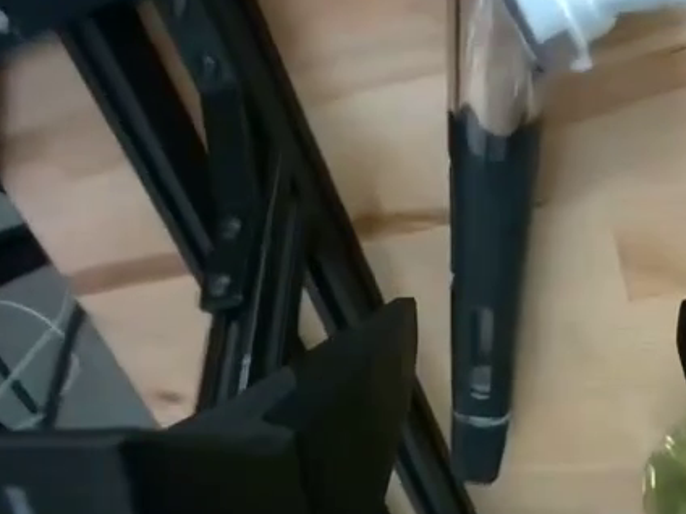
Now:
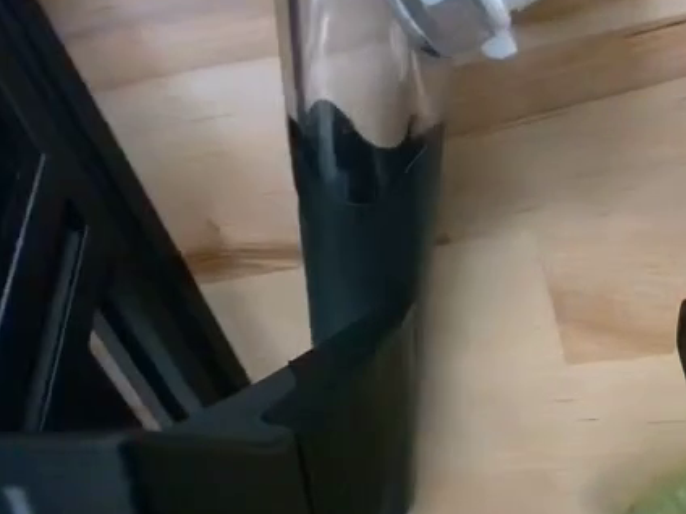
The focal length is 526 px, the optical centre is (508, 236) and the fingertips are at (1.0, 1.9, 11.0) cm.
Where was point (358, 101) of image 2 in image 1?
[488, 103]
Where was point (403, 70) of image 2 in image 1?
[520, 82]
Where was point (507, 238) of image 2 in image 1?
[586, 202]
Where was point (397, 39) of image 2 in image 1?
[517, 62]
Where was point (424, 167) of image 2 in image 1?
[528, 149]
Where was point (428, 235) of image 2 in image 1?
[531, 201]
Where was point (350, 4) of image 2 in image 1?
[491, 43]
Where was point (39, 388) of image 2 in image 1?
[276, 327]
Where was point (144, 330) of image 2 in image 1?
[336, 280]
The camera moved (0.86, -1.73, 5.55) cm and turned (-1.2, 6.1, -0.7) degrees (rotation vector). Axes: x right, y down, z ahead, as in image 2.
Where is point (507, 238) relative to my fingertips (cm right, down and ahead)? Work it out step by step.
Match in image 1: (586, 202)
Lens distortion: small
With the camera's turn undone = (586, 202) rotated by (1.2, -6.1, 0.7) degrees = (530, 192)
Disparity in y = 192 − 238 = -46 px
Pixels from centre = 192 − 236 = -44 px
Depth = (focal length × move down − pixels from centre × move ahead) / disparity = (526 × (-1.73) − (-44) × 5.55) / (-46) = (-909.98 − (-244.2)) / (-46) = -665.78 / (-46) = 14.5 cm
Right of the camera = (x − centre x) × depth / focal length = (507 − 508) × 14.5 / 526 = 0.0 cm
Down from the camera = (y − centre y) × depth / focal length = (238 − 236) × 14.5 / 526 = 0.1 cm
From the fingertips = (right, down, depth) − fingertips = (0.0, 0.1, 14.5) − (1.0, 1.9, 11.0) = (-1.0, -1.8, 3.5) cm
Between the fingers? no
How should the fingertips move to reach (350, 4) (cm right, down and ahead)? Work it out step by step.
Match in image 1: (491, 43)
Lens distortion: small
With the camera's turn undone = (491, 43) rotated by (1.2, -6.1, 0.7) degrees = (437, 28)
Disparity in x = 437 − 350 = 87 px
Pixels from centre = 437 − 508 = -71 px
Depth = (focal length × move right − pixels from centre × move ahead) / disparity = (526 × 0.86 − (-71) × 5.55) / 87 = (452.36 − (-394.05)) / 87 = 846.41 / 87 = 9.7 cm
Right of the camera = (x − centre x) × depth / focal length = (350 − 508) × 9.7 / 526 = -2.9 cm
Down from the camera = (y − centre y) × depth / focal length = (4 − 236) × 9.7 / 526 = -4.3 cm
From the fingertips = (right, down, depth) − fingertips = (-2.9, -4.3, 9.7) − (1.0, 1.9, 11.0) = (-3.9, -6.2, -1.3) cm
Between the fingers? no
